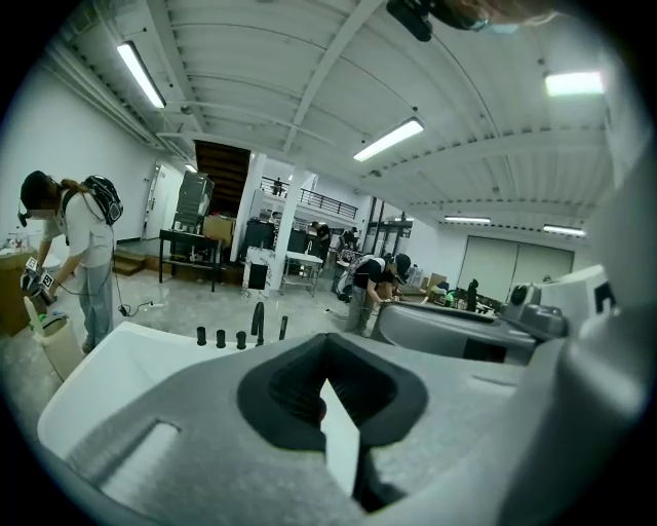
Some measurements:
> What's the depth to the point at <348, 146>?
Roughly 237.5 centimeters from the viewpoint.
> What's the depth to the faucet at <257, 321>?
Roughly 52.1 centimeters from the viewpoint.
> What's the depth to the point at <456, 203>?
Roughly 321.0 centimeters from the viewpoint.
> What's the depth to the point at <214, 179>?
Roughly 316.8 centimeters from the viewpoint.
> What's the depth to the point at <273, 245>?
Roughly 334.0 centimeters from the viewpoint.
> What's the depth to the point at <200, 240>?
Roughly 198.3 centimeters from the viewpoint.
